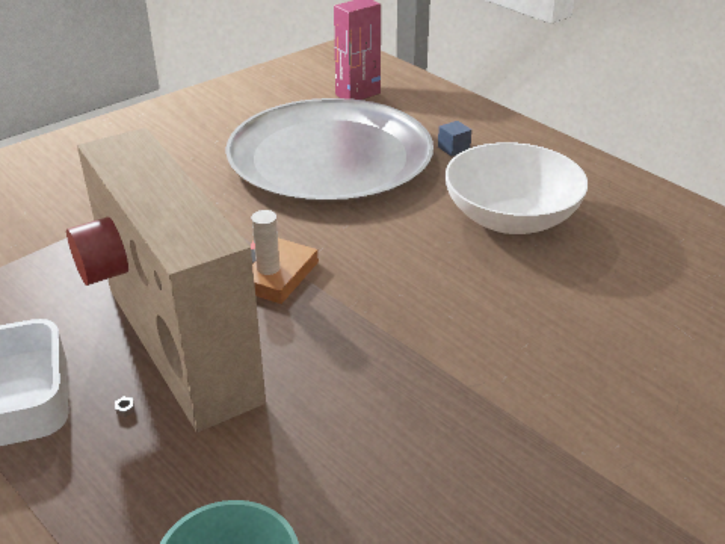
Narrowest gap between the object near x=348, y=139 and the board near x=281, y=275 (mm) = 66
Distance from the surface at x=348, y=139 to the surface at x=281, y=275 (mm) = 270
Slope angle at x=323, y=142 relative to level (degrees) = 0
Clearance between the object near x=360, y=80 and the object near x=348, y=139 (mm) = 23
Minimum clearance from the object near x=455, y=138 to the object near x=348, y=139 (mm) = 11
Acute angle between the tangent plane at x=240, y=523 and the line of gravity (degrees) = 3
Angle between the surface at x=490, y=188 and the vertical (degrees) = 53
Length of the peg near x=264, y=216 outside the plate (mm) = 53
